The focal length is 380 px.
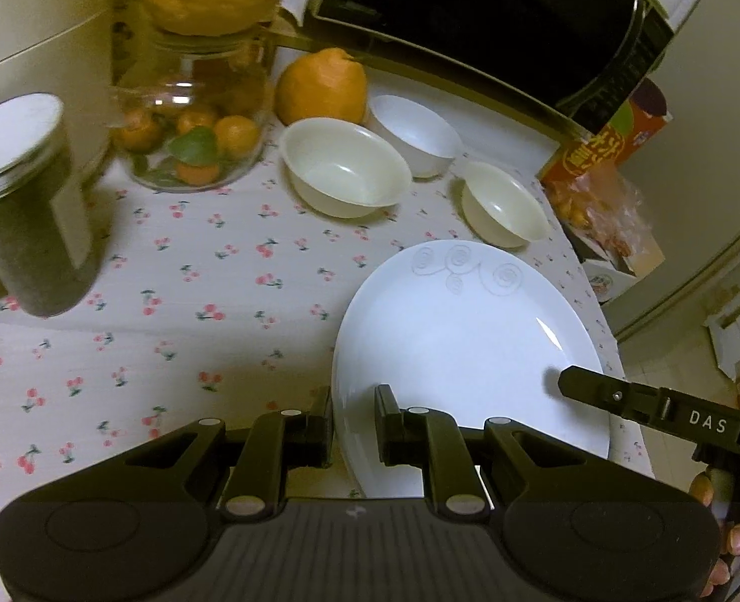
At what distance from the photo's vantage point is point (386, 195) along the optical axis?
31.4 cm

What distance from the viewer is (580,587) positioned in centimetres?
3.4

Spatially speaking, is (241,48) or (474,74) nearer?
(241,48)

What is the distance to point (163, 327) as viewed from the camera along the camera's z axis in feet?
0.665

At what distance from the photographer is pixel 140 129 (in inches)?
8.99

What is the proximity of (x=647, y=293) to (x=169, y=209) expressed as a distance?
3.132 feet

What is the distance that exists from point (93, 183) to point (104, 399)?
0.181m

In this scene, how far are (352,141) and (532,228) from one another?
218 millimetres

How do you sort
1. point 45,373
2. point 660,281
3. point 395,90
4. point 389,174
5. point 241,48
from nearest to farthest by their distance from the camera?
point 45,373 → point 241,48 → point 389,174 → point 395,90 → point 660,281

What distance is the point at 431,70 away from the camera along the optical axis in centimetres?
40.4

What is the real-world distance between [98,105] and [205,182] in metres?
0.111

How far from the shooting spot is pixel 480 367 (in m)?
0.204

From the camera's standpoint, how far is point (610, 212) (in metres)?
0.626

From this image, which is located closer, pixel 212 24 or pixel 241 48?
pixel 212 24

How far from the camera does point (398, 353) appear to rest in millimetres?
189

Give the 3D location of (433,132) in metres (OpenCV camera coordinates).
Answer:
(0.076, -0.197, 0.400)

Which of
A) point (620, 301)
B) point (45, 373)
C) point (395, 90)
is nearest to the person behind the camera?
point (45, 373)

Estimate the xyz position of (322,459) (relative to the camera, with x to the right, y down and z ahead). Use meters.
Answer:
(-0.013, 0.043, 0.095)

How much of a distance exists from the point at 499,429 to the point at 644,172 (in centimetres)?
91.1

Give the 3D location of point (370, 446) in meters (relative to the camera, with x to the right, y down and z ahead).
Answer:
(0.000, 0.061, 0.148)

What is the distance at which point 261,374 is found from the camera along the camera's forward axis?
0.213 m

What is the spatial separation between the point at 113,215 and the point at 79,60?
122 mm
